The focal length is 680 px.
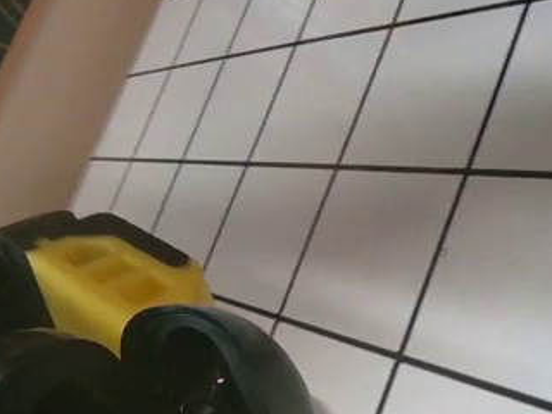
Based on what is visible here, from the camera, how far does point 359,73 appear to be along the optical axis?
452 millimetres

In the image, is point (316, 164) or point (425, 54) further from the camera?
point (316, 164)

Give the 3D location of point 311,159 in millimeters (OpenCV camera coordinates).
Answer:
(23, -30, 452)

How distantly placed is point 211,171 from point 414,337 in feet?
0.864

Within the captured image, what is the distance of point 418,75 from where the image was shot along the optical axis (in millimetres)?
409

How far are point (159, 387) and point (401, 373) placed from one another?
257 mm

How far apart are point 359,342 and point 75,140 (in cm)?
54.8

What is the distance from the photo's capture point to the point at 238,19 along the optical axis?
2.034ft

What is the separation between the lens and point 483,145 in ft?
1.139

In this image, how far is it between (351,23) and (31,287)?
379 millimetres

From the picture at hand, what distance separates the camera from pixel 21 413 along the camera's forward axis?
0.250 feet

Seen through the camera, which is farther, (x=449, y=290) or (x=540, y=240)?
(x=449, y=290)

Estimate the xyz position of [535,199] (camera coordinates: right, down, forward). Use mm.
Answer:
(119, -3, 311)

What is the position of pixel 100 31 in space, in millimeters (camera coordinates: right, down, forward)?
(-203, -202, 817)

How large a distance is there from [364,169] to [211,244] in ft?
0.474

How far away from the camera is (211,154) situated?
21.88 inches

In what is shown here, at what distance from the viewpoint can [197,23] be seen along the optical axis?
0.686 meters

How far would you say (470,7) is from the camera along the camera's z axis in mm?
400

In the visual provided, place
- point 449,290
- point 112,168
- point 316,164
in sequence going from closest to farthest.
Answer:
1. point 449,290
2. point 316,164
3. point 112,168

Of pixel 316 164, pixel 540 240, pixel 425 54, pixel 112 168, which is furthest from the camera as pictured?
pixel 112 168

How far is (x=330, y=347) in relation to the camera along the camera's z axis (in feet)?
1.198

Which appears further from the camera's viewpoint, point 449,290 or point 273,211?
point 273,211

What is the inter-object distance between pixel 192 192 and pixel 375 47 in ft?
0.619
